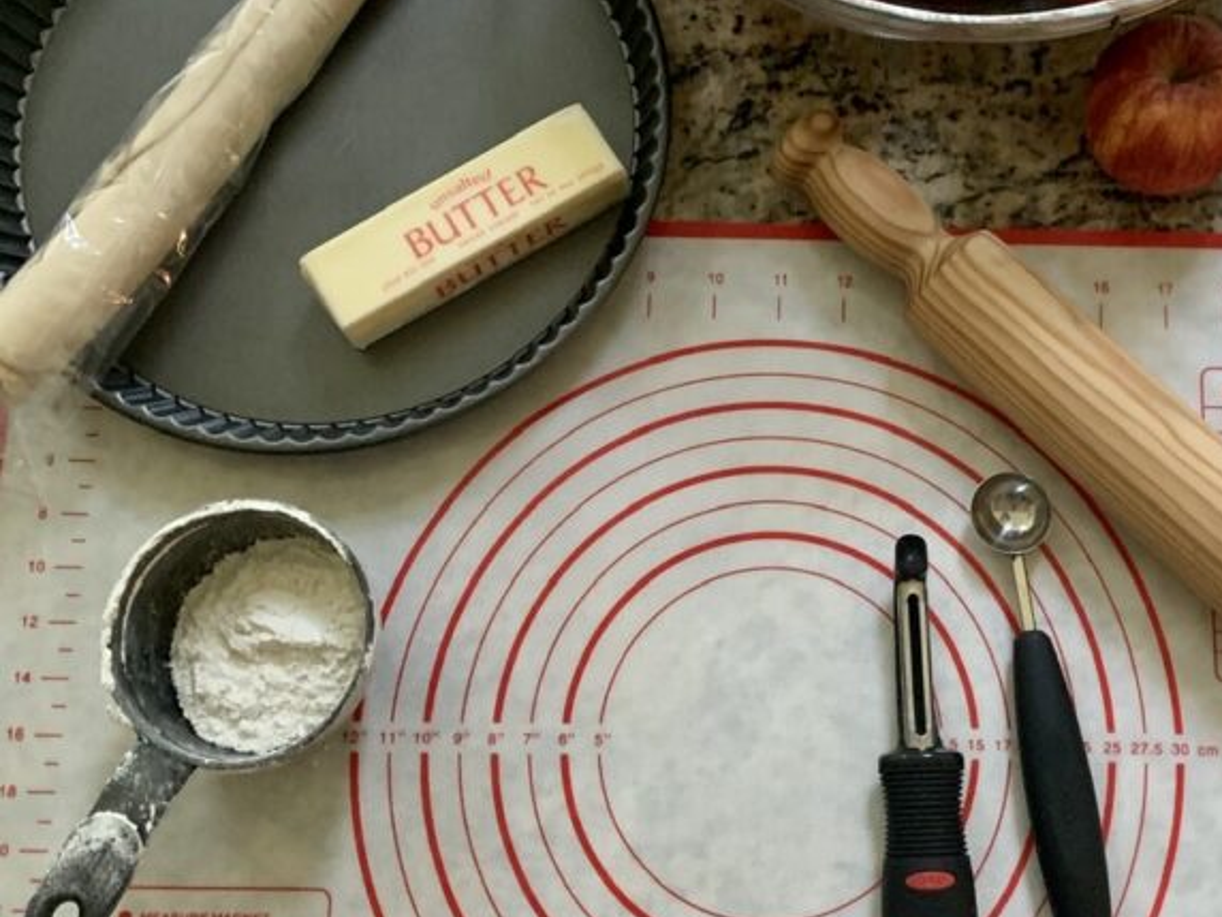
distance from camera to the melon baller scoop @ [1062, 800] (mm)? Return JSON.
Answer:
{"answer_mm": 808}
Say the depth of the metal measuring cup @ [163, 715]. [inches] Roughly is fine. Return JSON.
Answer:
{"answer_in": 31}
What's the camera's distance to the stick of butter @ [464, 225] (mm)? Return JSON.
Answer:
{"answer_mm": 838}
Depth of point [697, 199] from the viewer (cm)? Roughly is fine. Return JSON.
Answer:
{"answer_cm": 88}
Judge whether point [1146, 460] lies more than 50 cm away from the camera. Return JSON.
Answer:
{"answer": true}
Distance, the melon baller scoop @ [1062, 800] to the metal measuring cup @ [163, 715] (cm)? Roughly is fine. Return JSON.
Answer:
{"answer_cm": 31}
